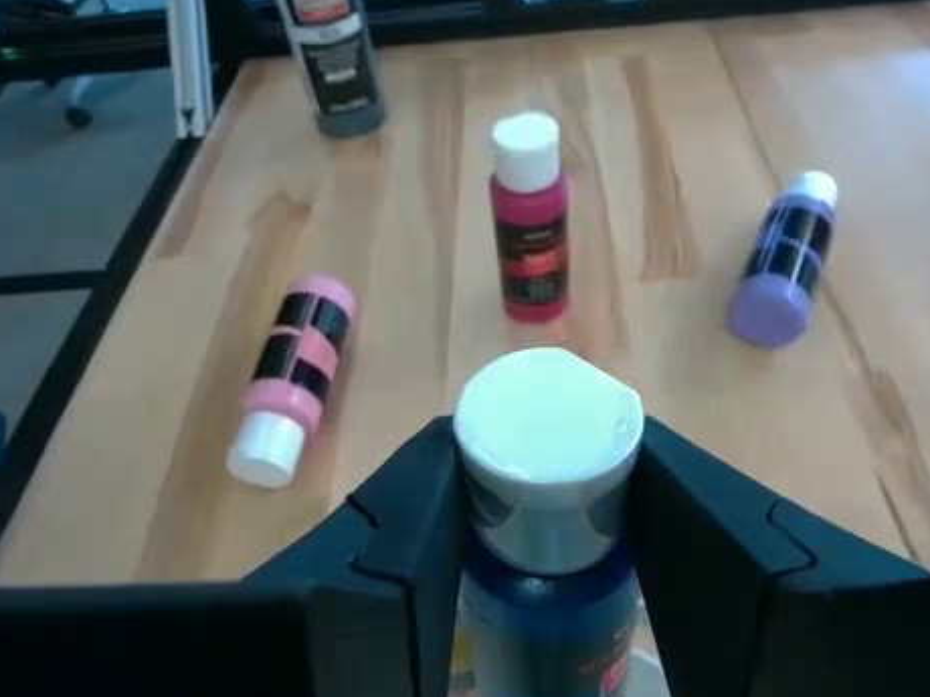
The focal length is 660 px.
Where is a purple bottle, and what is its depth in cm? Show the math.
Pixel: (781, 263)
Edges: (755, 244), (822, 272)
Span in pixels = √((822 - 755)² + (272 - 244)²) = 73 px
True span ≈ 3.2 cm
Distance from the camera = focal length · true span / span in pixels = 660 · 3.2 / 73 = 28.9 cm
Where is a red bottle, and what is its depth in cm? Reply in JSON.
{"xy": [528, 221], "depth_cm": 27.9}
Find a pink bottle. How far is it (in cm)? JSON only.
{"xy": [298, 374], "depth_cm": 28.1}
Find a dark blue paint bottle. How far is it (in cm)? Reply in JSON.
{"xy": [546, 584], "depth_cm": 9.6}
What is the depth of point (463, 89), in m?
0.478
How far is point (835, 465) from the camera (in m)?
0.262
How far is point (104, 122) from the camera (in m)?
2.204
